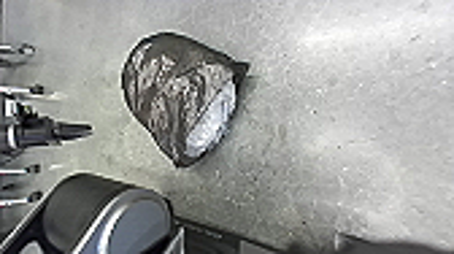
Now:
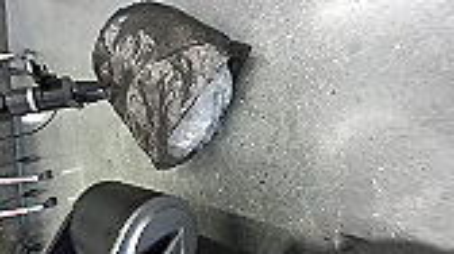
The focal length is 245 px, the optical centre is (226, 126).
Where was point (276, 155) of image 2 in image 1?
[269, 157]
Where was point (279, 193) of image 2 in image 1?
[269, 187]
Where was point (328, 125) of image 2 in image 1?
[310, 136]
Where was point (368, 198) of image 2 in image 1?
[335, 191]
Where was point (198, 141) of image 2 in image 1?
[210, 141]
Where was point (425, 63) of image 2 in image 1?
[377, 98]
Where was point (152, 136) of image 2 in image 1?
[172, 138]
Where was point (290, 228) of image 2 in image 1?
[276, 215]
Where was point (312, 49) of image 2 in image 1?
[301, 80]
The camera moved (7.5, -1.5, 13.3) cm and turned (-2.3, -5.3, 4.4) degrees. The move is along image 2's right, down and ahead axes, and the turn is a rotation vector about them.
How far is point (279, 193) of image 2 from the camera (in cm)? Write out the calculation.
Same point in image 1: (269, 187)
Lens distortion: small
Corrected for the turn = (269, 187) rotated by (2.3, 5.3, -4.4) degrees = (297, 173)
Parallax in y = 173 - 193 = -20 px
Pixels from centre = 173 - 126 = 47 px
Depth = (focal length * move down - pixels from centre * move ahead) / parallax = (245 * (-1.5) - 47 * 13.3) / (-20) = (-367.5 - 625.1) / (-20) = -992.6 / (-20) = 49.6 cm
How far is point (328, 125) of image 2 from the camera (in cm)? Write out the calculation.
Same point in image 1: (310, 136)
Lens distortion: small
Corrected for the turn = (310, 136) rotated by (2.3, 5.3, -4.4) degrees = (336, 119)
Parallax in x = 336 - 328 = 8 px, too small to triangulate
Depth by eye ≈ 43.5 cm
